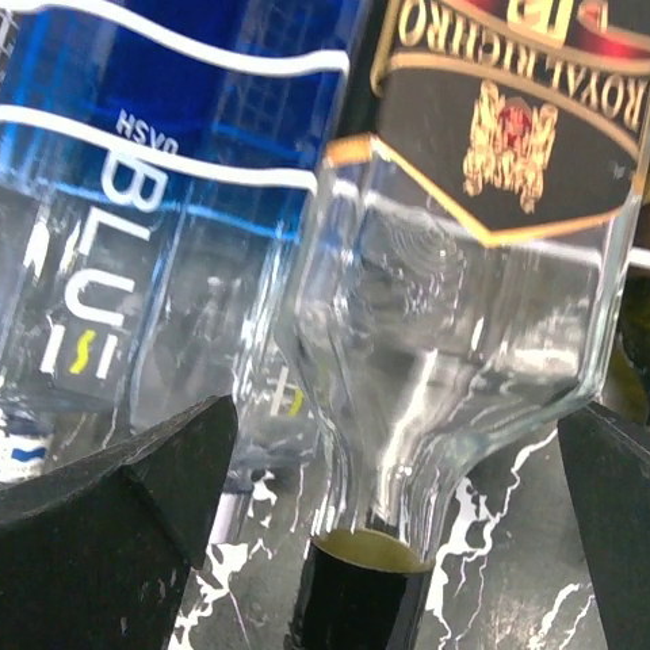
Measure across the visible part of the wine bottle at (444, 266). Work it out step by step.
Real size: about 6.4 cm
Edge pixels: (304, 239), (617, 301)
Size in pixels = sqrt((617 - 304)^2 + (301 - 239)^2) = 319 px
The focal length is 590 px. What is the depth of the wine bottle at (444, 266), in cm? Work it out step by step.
Distance from the camera = focal length * real size / size in pixels = 590 * 6.4 / 319 = 11.8 cm
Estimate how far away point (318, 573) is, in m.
0.12
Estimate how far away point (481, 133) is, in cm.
10.6
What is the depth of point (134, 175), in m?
0.24
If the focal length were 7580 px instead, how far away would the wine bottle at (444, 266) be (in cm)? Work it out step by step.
Distance from the camera = focal length * real size / size in pixels = 7580 * 6.4 / 319 = 152.1 cm
